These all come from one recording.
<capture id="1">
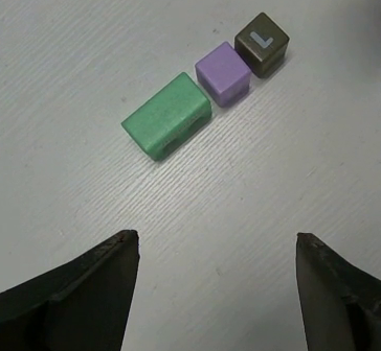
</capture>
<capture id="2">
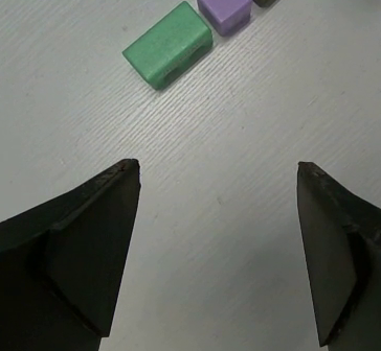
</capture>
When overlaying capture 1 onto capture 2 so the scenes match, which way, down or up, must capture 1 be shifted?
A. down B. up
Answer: B. up
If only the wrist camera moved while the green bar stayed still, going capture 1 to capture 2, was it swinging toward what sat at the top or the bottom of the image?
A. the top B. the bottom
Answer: B. the bottom
